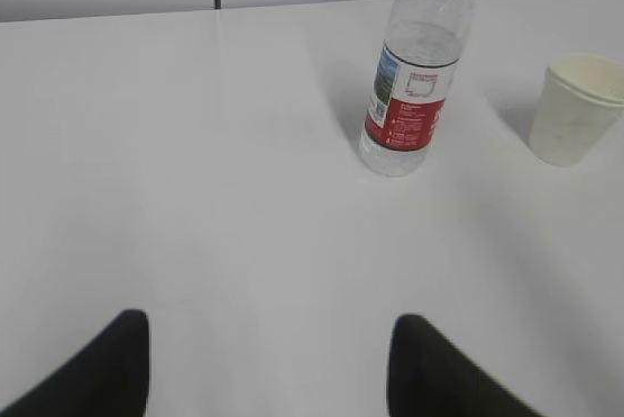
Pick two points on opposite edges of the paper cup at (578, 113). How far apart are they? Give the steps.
Real size ≈ 9.9 cm
Edge pixels: (565, 165), (594, 55)
Size in the image = sqrt((594 - 565)^2 + (165 - 55)^2) = 114 px
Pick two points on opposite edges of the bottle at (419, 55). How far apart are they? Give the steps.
Real size ≈ 5.7 cm
Edge pixels: (383, 46), (456, 64)
Size in the image = sqrt((456 - 383)^2 + (64 - 46)^2) = 75 px
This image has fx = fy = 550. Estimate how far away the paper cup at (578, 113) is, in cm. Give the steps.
Distance = focal length * real size / size in the image = 550 * 9.9 / 114 = 47.8 cm
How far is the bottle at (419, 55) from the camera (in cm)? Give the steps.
Distance = focal length * real size / size in the image = 550 * 5.7 / 75 = 41.8 cm
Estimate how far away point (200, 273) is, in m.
0.42
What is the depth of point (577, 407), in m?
0.35
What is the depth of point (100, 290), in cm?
40.8
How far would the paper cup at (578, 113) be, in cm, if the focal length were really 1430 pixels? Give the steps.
Distance = focal length * real size / size in the image = 1430 * 9.9 / 114 = 124.2 cm
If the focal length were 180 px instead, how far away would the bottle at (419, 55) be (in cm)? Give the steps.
Distance = focal length * real size / size in the image = 180 * 5.7 / 75 = 13.7 cm
